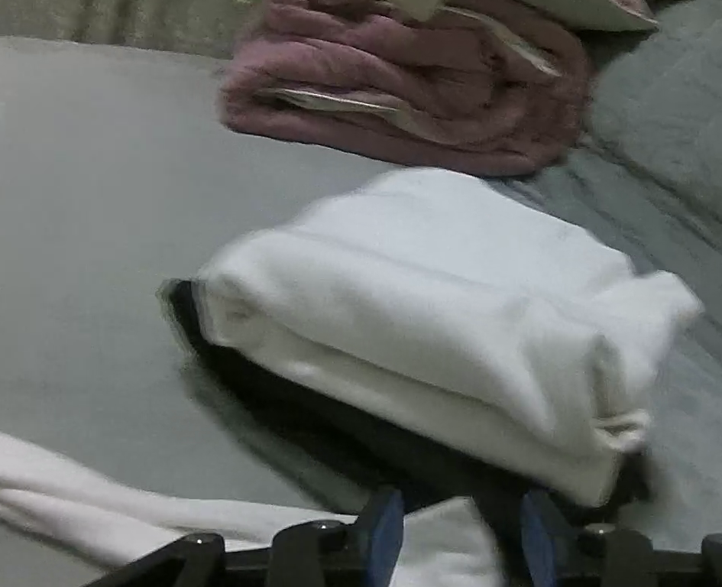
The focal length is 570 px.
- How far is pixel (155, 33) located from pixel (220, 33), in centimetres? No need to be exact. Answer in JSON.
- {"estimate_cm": 25}
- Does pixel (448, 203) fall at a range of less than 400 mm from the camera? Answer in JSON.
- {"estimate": true}
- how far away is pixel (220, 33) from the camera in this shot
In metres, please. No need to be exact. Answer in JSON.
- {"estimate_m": 1.95}
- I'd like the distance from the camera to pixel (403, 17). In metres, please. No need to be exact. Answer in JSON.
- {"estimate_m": 0.68}
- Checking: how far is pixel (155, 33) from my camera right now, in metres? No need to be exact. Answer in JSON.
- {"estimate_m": 1.89}
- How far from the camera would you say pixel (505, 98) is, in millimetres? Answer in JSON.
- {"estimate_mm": 761}
